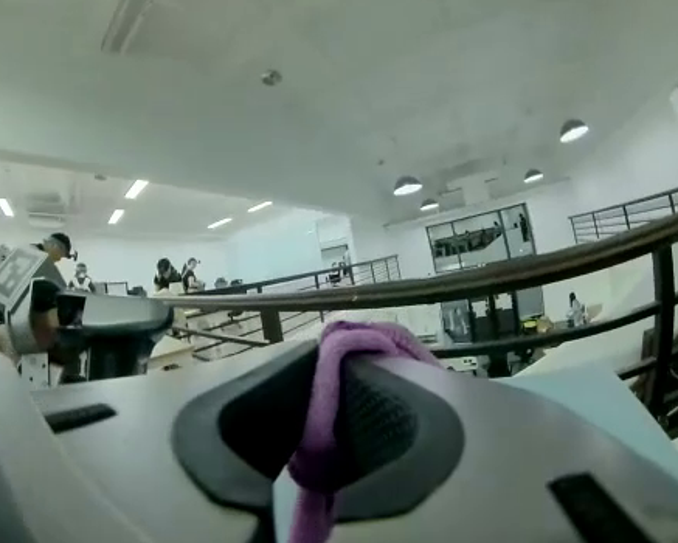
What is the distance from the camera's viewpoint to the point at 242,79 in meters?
2.135

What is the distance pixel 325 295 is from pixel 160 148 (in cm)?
222.2

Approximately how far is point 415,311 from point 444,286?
7.206m

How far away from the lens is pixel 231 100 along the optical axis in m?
2.216

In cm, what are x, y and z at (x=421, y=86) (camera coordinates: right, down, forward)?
(124.8, -259.5, 260.5)

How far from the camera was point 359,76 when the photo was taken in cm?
241.1

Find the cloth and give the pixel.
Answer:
(311,453)

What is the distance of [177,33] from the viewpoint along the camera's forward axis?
1.242m

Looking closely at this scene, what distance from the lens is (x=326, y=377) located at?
0.102 metres

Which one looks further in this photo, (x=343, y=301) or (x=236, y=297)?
(x=236, y=297)

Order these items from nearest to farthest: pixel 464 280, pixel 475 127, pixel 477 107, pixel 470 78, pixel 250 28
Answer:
pixel 464 280
pixel 250 28
pixel 470 78
pixel 477 107
pixel 475 127

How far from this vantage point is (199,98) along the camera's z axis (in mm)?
1878

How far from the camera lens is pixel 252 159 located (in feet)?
8.582

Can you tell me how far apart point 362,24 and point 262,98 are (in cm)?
164.7

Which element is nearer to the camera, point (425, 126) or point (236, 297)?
point (236, 297)

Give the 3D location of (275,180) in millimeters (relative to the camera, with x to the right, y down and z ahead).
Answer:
(-886, -1245, 2986)

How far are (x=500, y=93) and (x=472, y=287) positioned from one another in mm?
4101

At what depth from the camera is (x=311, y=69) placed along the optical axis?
7.158 feet
